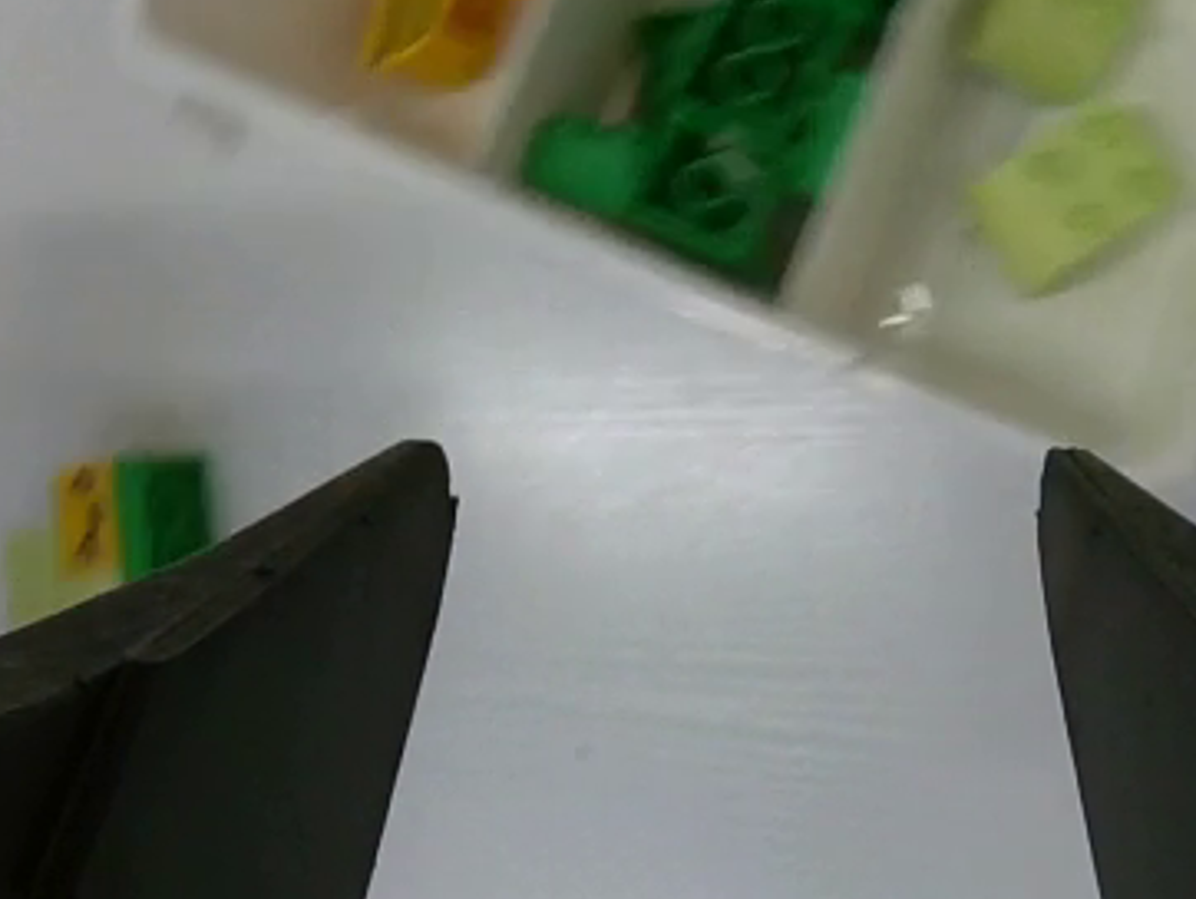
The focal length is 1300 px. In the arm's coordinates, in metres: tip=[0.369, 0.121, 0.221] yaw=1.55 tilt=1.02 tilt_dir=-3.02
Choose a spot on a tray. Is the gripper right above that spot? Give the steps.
Tray: pixel (1025, 368)
Where the gripper would land: (952, 479)
Gap right in the picture ≈ 0.020 m
Gap up in the picture ≈ 0.029 m
Picture right, in the arm's axes = (cos(yaw), sin(yaw)) = (cos(1.55), sin(1.55)) = (0.021, 1.000)
Picture up, in the arm's axes = (-sin(yaw), cos(yaw)) = (-1.000, 0.021)
Move = gap right × picture right + gap up × picture up = 0.020 × (0.021, 1.000) + 0.029 × (-1.000, 0.021) = (-0.029, 0.021) m
Target = tip + move = (0.369, 0.121) + (-0.029, 0.021) = (0.340, 0.142) m
Distance to move = √((-0.029)² + 0.021²) = 0.036 m
Lined up (within 0.02 m)? 0.036 ≥ 0.02, so no
